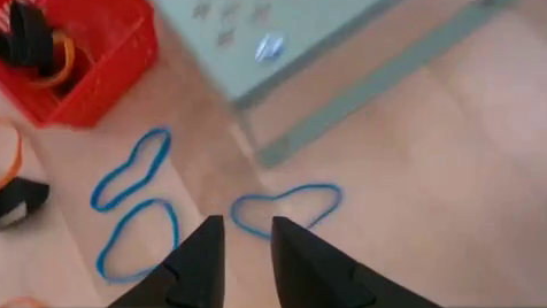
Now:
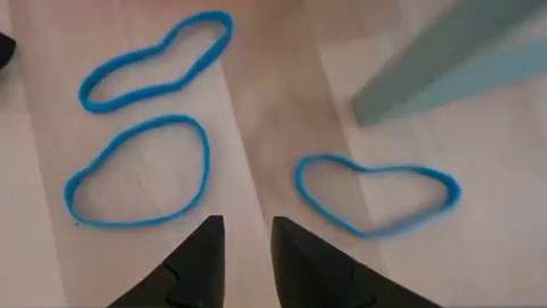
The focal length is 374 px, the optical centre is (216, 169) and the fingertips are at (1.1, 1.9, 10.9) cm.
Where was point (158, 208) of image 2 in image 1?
[154, 258]
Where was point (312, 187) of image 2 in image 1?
[244, 218]
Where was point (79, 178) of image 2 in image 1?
[104, 254]
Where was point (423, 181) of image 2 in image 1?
[318, 192]
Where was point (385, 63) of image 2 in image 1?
[272, 122]
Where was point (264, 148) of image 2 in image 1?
[209, 202]
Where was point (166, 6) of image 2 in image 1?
[127, 134]
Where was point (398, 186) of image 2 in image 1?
[302, 201]
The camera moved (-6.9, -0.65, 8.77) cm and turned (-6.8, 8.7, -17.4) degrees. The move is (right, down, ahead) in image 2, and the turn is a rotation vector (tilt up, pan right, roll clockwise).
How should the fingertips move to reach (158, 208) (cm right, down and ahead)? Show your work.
Same point in image 1: (154, 258)
Lens distortion: small
With the camera's turn undone = (154, 258) rotated by (6.8, -8.7, 17.4) degrees = (78, 184)
Disparity in x = 78 - 158 = -80 px
Pixels from centre = 78 - 216 = -138 px
Depth = (focal length × move right - pixels from centre × move ahead) / disparity = (374 × (-6.9) - (-138) × 8.77) / (-80) = (-2580.6 - (-1210.26)) / (-80) = -1370.34 / (-80) = 17.1 cm
Right of the camera = (x - centre x) × depth / focal length = (158 - 216) × 17.1 / 374 = -2.7 cm
Down from the camera = (y - centre y) × depth / focal length = (208 - 169) × 17.1 / 374 = 1.8 cm
From the fingertips = (right, down, depth) - fingertips = (-2.7, 1.8, 17.1) - (1.1, 1.9, 10.9) = (-3.8, -0.1, 6.2) cm
Between the fingers? no
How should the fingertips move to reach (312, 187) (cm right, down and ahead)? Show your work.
Same point in image 1: (244, 218)
Lens distortion: small
With the camera's turn undone = (244, 218) rotated by (6.8, -8.7, 17.4) degrees = (179, 172)
Disparity in x = 179 - 312 = -133 px
Pixels from centre = 179 - 216 = -37 px
Depth = (focal length × move right - pixels from centre × move ahead) / disparity = (374 × (-6.9) - (-37) × 8.77) / (-133) = (-2580.6 - (-324.49)) / (-133) = -2256.11 / (-133) = 17.0 cm
Right of the camera = (x - centre x) × depth / focal length = (312 - 216) × 17.0 / 374 = 4.4 cm
Down from the camera = (y - centre y) × depth / focal length = (187 - 169) × 17.0 / 374 = 0.8 cm
From the fingertips = (right, down, depth) - fingertips = (4.4, 0.8, 17.0) - (1.1, 1.9, 10.9) = (3.3, -1.1, 6.1) cm
Between the fingers? no
